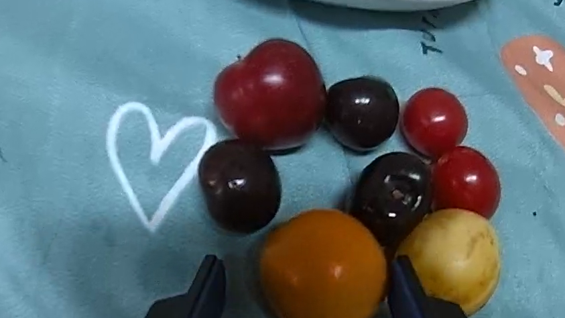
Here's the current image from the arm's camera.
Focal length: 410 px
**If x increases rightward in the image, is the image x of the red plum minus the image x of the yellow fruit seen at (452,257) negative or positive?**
negative

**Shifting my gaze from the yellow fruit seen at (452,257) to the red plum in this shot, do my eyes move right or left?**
left

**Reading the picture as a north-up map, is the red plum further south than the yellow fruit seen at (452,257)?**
no

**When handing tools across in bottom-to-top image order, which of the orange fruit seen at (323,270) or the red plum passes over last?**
the red plum

